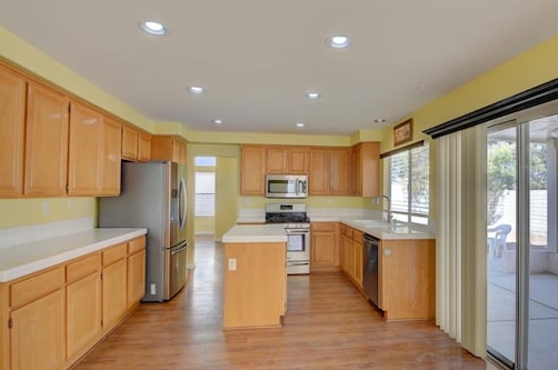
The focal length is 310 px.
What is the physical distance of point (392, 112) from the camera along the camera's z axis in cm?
393

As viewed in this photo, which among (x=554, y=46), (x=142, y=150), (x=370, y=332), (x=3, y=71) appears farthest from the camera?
(x=142, y=150)

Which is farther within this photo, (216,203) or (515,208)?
(216,203)

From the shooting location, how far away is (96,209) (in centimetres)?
407

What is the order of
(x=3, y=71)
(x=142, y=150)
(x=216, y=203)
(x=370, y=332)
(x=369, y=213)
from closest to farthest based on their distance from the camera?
(x=3, y=71) < (x=370, y=332) < (x=142, y=150) < (x=369, y=213) < (x=216, y=203)

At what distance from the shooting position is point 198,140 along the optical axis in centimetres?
558

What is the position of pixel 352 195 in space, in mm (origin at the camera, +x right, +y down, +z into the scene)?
(1456, 191, 5918)

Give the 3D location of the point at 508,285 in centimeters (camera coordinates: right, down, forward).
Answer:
(200, 87, 253)

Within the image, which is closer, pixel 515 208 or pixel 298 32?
pixel 298 32

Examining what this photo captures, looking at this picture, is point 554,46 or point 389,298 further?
point 389,298

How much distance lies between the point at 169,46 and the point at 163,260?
9.08ft

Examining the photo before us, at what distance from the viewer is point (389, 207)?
4858 mm

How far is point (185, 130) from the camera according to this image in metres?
5.22

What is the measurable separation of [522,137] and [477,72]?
0.66 m

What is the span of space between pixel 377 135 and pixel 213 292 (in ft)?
11.7

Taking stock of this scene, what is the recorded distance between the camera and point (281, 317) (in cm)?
353

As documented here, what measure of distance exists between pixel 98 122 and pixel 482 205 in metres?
3.83

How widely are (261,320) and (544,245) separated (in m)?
2.65

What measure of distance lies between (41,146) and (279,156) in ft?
12.1

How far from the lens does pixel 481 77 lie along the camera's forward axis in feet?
8.31

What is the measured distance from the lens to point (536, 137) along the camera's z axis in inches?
86.2

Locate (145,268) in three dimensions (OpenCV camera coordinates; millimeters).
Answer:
(-1645, 1035, 4064)

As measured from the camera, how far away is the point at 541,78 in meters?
1.93
